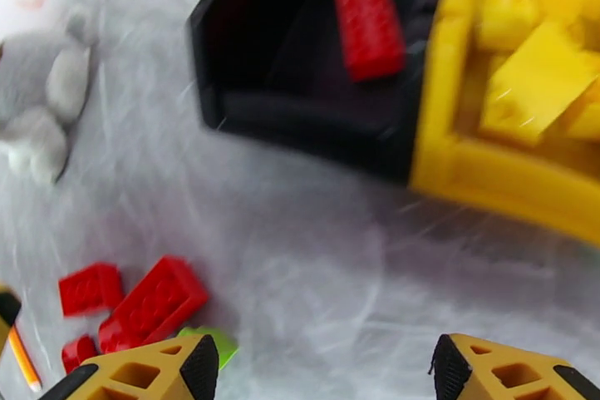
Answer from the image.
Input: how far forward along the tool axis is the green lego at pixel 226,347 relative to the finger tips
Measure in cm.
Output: around 5.8 cm
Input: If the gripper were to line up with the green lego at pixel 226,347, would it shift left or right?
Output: left
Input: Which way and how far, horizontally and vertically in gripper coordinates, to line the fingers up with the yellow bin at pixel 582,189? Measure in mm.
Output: 107 mm to the right, then 29 mm up
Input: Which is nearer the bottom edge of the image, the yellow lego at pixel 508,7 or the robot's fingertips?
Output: the robot's fingertips
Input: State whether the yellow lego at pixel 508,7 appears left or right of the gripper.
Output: right
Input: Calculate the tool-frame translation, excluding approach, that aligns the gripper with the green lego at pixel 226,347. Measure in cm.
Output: 5.7 cm to the left, then 8.1 cm down
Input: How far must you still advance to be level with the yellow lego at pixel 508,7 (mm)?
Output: around 112 mm
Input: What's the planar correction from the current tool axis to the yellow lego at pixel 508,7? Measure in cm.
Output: 9.4 cm to the right, then 9.8 cm up
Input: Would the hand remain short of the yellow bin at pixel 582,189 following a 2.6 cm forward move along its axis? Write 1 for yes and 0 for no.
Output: 1
